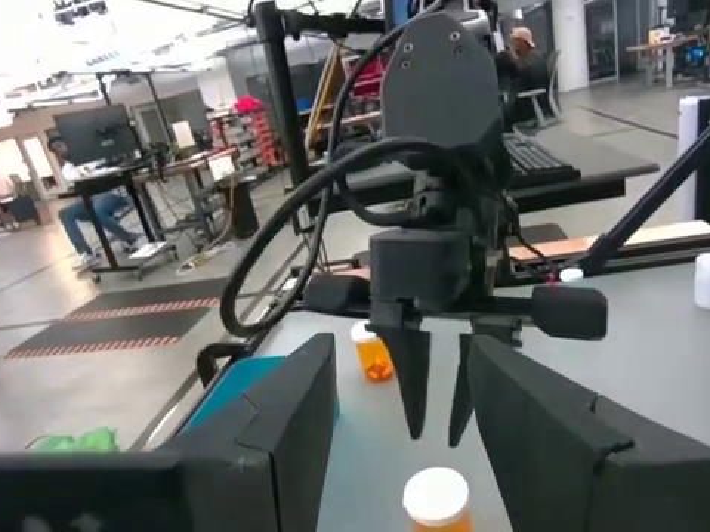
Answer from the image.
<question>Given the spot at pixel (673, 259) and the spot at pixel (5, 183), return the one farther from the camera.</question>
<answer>The spot at pixel (5, 183).</answer>
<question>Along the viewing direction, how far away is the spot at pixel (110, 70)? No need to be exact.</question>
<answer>Approx. 4.7 m.</answer>
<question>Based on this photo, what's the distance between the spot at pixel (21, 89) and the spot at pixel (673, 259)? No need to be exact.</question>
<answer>Approx. 5.9 m.</answer>
